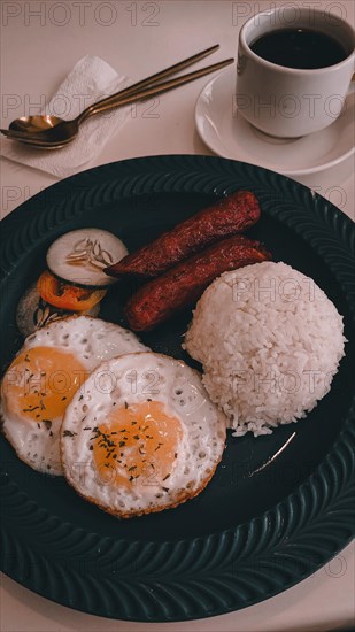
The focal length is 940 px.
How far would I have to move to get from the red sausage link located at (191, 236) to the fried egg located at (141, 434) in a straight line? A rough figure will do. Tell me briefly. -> Estimated: 14 centimeters.
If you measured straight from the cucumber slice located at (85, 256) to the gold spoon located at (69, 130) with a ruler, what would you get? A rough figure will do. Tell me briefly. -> Around 12 centimeters, point to point.
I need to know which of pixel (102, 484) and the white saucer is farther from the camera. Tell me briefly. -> I'd go with the white saucer.
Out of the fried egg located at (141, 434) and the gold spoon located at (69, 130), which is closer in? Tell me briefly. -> The closer one is the fried egg.
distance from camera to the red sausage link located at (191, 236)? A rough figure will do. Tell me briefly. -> It's about 59 centimeters away.
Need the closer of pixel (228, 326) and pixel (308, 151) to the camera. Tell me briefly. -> Pixel (228, 326) is the nearer one.
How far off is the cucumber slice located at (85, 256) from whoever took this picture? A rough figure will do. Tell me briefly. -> The camera is 60 centimeters from the cucumber slice located at (85, 256).
